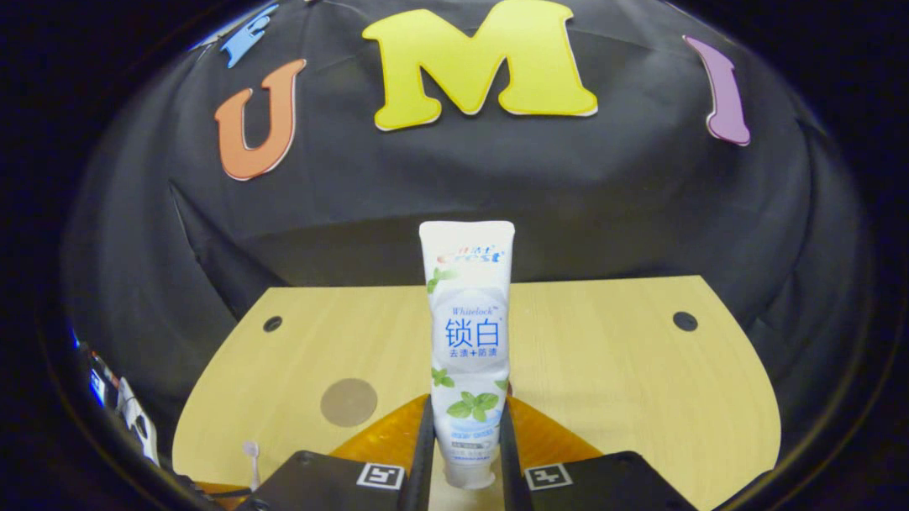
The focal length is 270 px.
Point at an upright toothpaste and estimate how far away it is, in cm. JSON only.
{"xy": [469, 335], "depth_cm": 11.3}
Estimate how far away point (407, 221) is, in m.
0.48
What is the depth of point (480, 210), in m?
0.45
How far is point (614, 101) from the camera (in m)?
0.28
